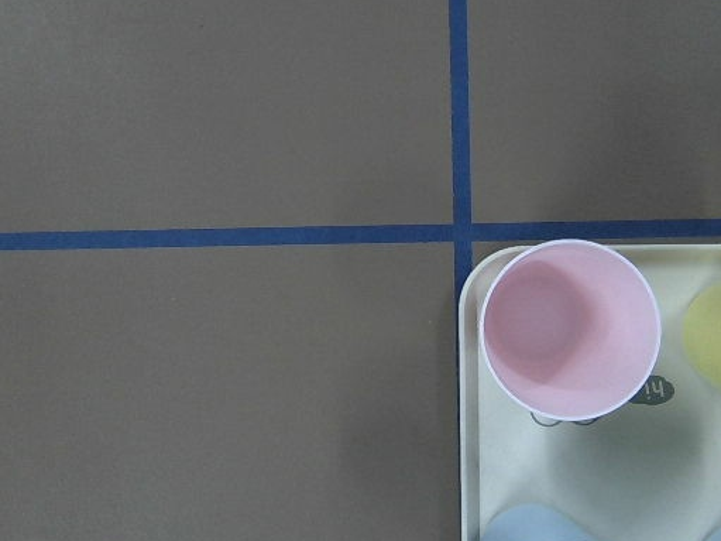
1. How far back from the lens is the pink cup at <572, 328>?
1. 35.1cm
2. 49.3cm
1
2. What distance separates pixel <457, 119> from the camera?
1. 36.3cm
2. 17.4cm
1
3. Is pixel <282, 506> out past 20cm from the camera?
1. No
2. Yes
2
4. Which has the larger distance to the camera, pixel <583, 370> or pixel <43, 60>?
1. pixel <43, 60>
2. pixel <583, 370>
1
